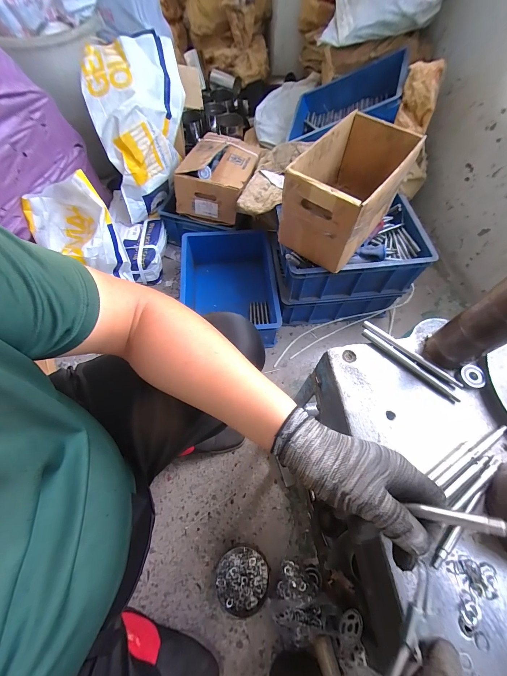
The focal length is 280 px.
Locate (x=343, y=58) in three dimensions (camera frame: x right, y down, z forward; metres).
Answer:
(0.326, -1.018, 1.015)

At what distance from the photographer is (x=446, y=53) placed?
985 millimetres

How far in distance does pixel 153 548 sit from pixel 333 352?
2.179 ft

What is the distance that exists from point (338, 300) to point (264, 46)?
1423 millimetres

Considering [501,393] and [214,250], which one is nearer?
[501,393]

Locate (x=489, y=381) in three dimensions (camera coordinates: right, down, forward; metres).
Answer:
(0.348, 0.065, 0.410)

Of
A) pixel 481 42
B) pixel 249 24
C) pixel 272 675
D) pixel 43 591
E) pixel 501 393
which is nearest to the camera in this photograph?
pixel 43 591

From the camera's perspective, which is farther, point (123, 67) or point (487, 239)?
point (487, 239)

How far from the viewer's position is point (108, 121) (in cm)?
82.8

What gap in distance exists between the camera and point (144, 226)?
40.06 inches

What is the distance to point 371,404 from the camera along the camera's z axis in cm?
40.5

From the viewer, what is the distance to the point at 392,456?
25.8cm

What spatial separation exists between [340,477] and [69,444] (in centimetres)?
27.5

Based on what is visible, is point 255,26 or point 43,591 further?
point 255,26

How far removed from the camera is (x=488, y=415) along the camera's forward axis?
39.7 centimetres

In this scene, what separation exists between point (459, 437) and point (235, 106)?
5.452 feet

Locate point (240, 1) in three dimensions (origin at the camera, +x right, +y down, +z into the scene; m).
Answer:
(-0.055, -1.393, 1.154)

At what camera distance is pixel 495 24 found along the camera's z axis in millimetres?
830

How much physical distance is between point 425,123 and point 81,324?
1187 millimetres

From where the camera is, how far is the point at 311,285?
784 mm

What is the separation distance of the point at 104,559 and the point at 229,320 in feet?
1.040

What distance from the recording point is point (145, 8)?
1.001m

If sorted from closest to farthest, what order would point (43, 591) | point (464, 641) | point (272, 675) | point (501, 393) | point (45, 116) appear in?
point (43, 591) < point (464, 641) < point (501, 393) < point (272, 675) < point (45, 116)
